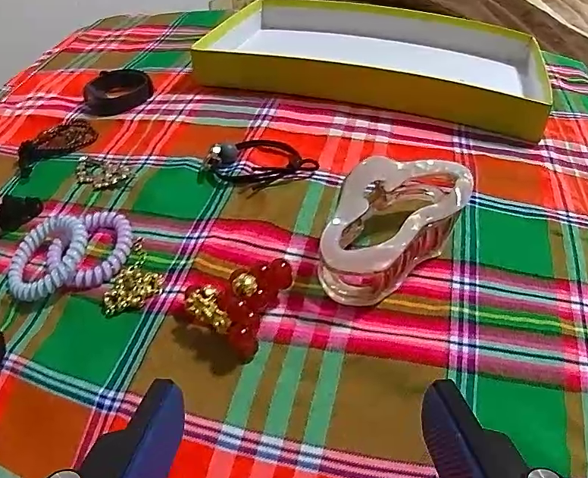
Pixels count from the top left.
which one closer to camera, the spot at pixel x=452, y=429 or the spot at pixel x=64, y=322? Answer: spot at pixel x=452, y=429
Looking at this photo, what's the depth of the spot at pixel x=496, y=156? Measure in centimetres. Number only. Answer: 28.6
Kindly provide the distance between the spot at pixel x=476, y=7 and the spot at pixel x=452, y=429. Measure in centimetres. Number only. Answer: 61.1
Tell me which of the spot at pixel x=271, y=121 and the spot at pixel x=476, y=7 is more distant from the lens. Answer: spot at pixel x=476, y=7
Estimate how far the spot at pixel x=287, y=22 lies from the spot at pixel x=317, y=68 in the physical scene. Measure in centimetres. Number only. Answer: 16.5
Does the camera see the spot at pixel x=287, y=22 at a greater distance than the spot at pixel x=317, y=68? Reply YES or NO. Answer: YES
